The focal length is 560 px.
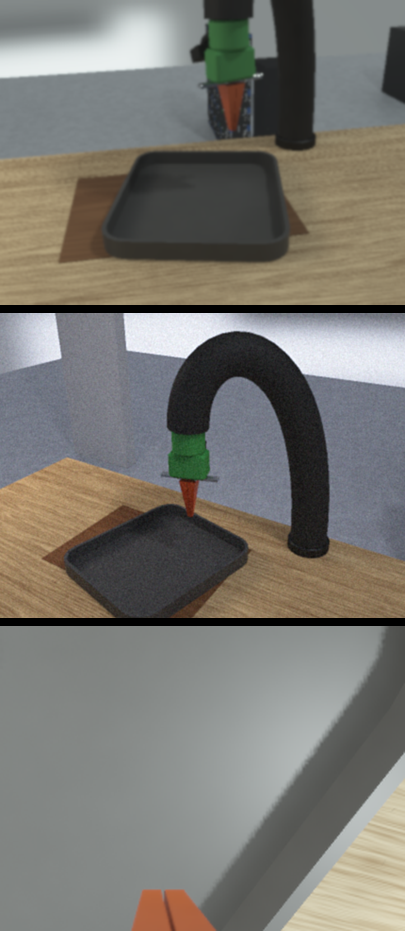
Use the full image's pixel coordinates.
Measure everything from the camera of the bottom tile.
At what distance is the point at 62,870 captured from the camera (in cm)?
23.9

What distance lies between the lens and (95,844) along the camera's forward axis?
0.237 m

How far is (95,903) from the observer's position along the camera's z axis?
0.810 ft

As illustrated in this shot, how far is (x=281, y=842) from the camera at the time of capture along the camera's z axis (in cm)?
25.1

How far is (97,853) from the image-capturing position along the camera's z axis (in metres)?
0.239

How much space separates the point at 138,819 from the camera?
0.237 meters

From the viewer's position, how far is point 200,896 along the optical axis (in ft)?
0.833

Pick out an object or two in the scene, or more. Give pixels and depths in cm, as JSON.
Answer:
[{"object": "tray", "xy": [3, 760], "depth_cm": 21.9}]

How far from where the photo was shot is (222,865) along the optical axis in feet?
0.821
